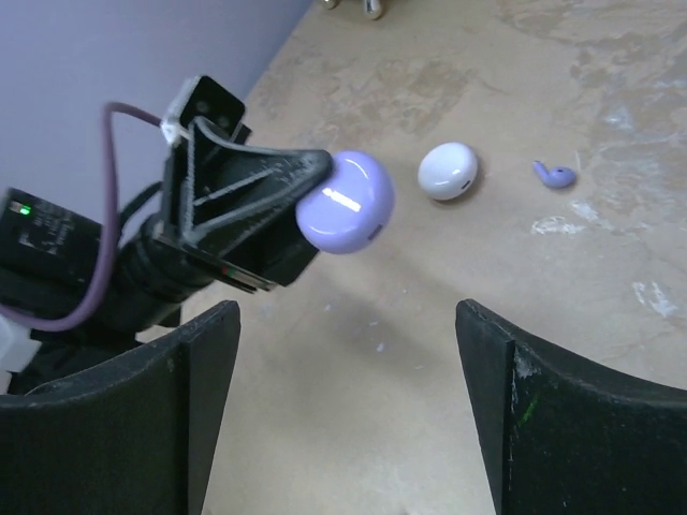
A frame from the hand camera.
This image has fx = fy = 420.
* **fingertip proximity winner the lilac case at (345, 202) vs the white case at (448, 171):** the lilac case
